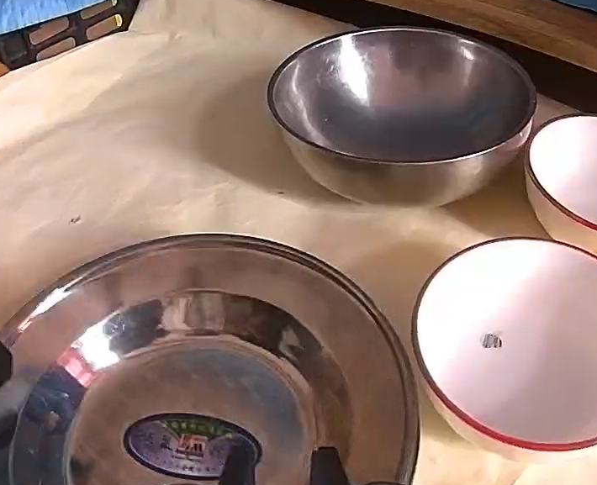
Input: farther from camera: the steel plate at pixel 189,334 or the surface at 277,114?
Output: The surface at 277,114
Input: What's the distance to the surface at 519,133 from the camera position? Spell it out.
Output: Twenty-five centimetres
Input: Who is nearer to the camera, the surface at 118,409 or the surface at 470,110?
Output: The surface at 118,409
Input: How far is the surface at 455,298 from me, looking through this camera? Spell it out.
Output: Twenty-two centimetres
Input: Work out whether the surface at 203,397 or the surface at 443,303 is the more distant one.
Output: The surface at 443,303
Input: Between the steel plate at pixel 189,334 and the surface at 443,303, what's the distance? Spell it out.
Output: Nine centimetres
